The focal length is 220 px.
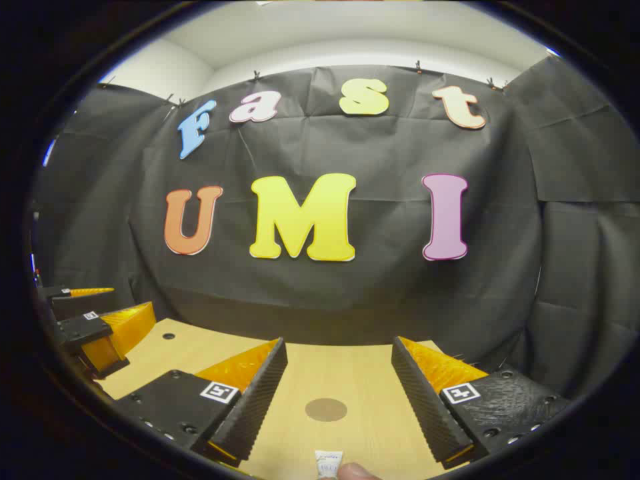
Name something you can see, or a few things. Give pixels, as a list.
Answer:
- round coaster (326, 409)
- toothpaste (328, 463)

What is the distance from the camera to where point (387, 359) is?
517mm

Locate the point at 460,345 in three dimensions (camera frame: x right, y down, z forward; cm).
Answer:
(50.7, 44.5, 57.1)

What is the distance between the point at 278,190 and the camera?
2.272ft

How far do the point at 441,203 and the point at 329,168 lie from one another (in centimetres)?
38.8

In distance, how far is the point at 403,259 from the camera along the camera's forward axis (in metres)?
0.612

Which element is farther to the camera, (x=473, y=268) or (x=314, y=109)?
(x=314, y=109)

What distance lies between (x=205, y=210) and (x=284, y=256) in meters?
0.373

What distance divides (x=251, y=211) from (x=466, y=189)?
0.737m

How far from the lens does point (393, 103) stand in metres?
0.663

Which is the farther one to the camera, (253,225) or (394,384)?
(253,225)

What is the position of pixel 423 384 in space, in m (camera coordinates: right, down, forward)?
(0.048, 0.080, 0.072)

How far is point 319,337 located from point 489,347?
67.6 centimetres

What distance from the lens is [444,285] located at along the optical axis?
1.940 feet

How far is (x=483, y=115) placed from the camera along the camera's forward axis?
55.8 centimetres

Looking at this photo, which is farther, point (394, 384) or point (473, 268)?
point (473, 268)

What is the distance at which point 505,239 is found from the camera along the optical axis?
1.780 ft

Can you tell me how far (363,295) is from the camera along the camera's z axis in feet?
2.060
